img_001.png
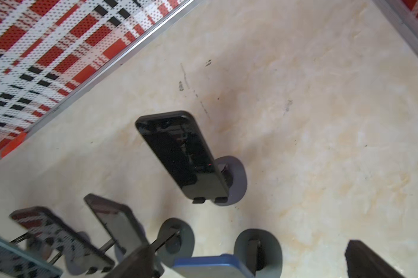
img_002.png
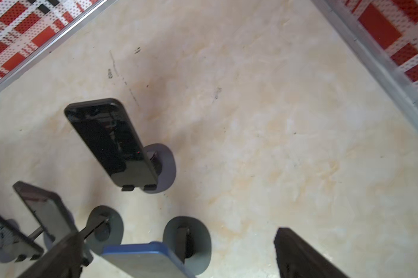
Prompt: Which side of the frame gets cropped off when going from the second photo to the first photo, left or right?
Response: right

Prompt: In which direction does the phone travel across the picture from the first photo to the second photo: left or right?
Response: left

